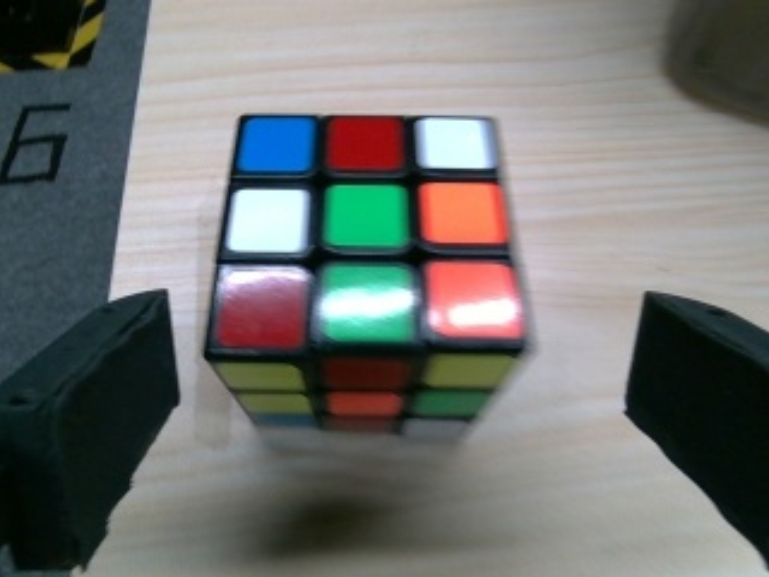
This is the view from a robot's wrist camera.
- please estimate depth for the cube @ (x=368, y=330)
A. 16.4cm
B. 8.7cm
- B. 8.7cm
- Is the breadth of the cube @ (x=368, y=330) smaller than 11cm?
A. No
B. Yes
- B. Yes
